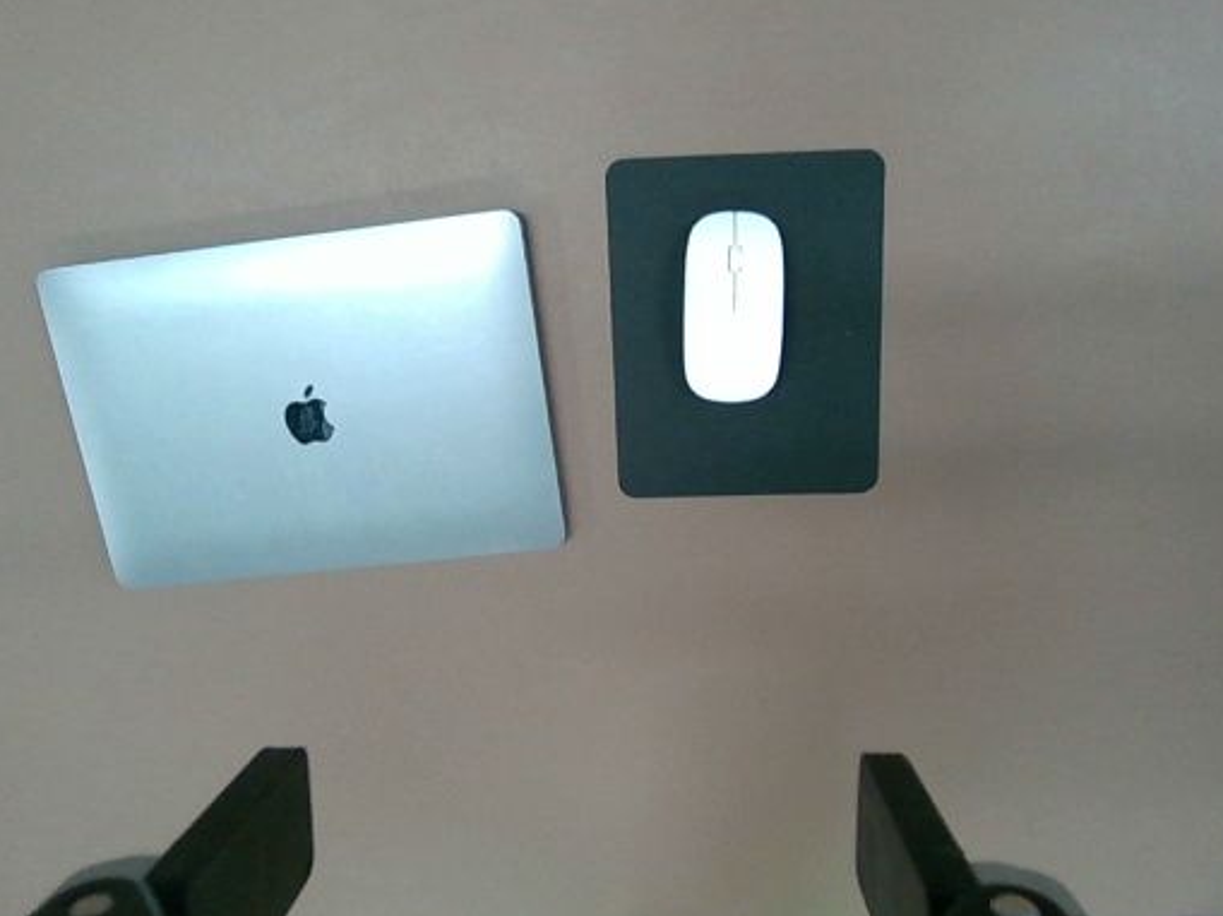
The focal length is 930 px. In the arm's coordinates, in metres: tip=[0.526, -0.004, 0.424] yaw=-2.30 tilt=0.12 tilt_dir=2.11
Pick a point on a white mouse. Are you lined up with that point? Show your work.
White mouse: at (734, 275)
Going straight down, the gripper lands at: (649, 408)
Gap right in the image ≈ 0.051 m
Gap up in the image ≈ 0.082 m
Image right, in the arm's axes = (cos(yaw), sin(yaw)) = (cos(-2.30), sin(-2.30)) = (-0.666, -0.746)
Image up, in the arm's axes = (-sin(yaw), cos(yaw)) = (0.746, -0.666)
Move = gap right * image right + gap up * image up = 0.051 * (-0.666, -0.746) + 0.082 * (0.746, -0.666) = (0.027, -0.093) m
New position = tip + move = (0.526, -0.004) + (0.027, -0.093) = (0.553, -0.097) m
Distance to move = sqrt(0.027^2 + (-0.093)^2) = 0.097 m
Lined up (within 0.02 m)? 0.097 >= 0.02, so no
